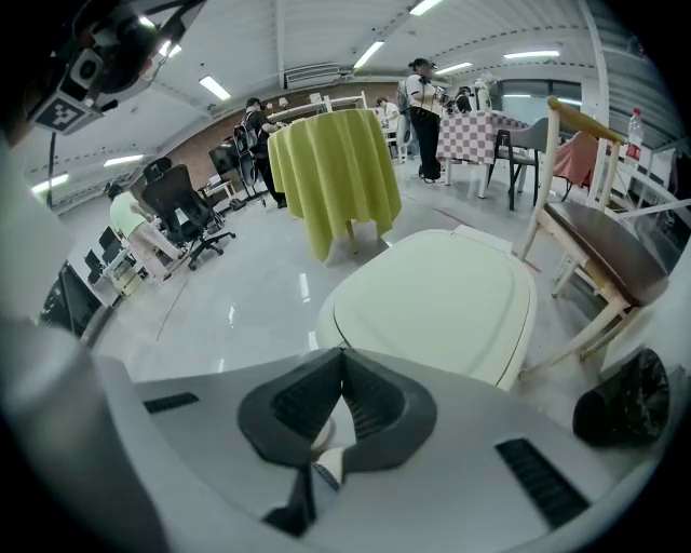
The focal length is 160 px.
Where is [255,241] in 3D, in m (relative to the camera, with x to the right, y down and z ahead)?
(-0.906, -0.298, 1.552)

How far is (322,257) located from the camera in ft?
3.032

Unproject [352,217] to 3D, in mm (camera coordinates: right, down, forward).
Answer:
(47, -263, 789)

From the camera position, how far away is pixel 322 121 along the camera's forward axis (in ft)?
1.698

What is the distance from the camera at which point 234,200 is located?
12.126 feet

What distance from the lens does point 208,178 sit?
3.488 meters

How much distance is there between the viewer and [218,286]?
3.599ft

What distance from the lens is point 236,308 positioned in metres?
0.863

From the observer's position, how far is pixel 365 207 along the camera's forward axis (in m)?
0.730

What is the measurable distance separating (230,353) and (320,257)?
0.687m

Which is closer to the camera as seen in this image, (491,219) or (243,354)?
(243,354)

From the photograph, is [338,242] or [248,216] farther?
[248,216]

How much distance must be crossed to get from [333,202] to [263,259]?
2.601 ft

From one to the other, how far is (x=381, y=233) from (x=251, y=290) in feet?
2.893

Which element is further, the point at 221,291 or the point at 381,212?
the point at 221,291

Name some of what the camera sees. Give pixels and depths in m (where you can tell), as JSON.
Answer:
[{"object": "trash bin", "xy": [322, 325]}, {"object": "floor", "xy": [232, 297], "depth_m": 0.952}]

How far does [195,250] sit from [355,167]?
1.977m

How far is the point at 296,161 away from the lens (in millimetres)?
631
